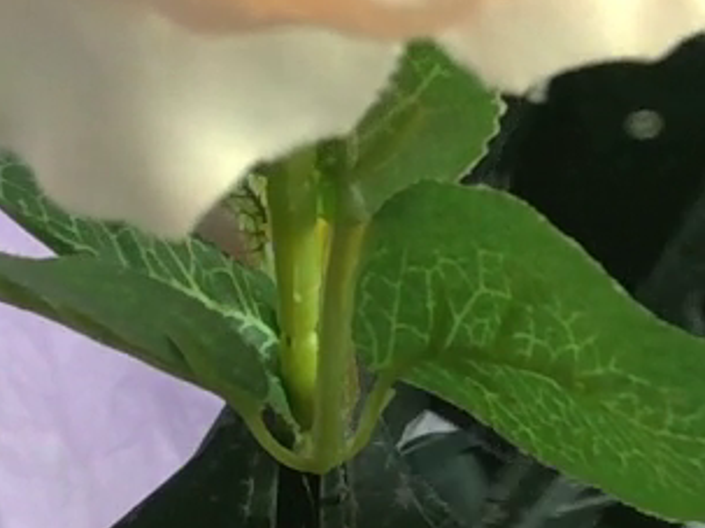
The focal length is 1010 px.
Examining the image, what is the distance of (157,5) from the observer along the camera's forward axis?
0.196 ft

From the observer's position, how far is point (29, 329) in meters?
0.529

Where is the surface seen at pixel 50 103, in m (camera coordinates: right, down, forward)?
(-0.020, -0.011, 0.066)

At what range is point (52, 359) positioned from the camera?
0.531m

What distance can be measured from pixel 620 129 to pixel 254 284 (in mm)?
115

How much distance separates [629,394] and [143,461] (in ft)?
1.518

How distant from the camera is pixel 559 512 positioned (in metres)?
0.189

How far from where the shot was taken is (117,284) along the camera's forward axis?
105 millimetres

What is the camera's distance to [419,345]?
0.364 ft

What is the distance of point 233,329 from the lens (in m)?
0.103

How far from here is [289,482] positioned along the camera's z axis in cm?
10.8

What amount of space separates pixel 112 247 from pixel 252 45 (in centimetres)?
5.0

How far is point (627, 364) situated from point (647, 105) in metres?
0.099

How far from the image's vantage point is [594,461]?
0.112 meters

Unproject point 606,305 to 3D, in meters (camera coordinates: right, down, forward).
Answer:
(0.027, 0.005, 0.109)

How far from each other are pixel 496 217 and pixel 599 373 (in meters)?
0.020

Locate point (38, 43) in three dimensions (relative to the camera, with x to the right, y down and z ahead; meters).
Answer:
(-0.020, -0.014, 0.063)
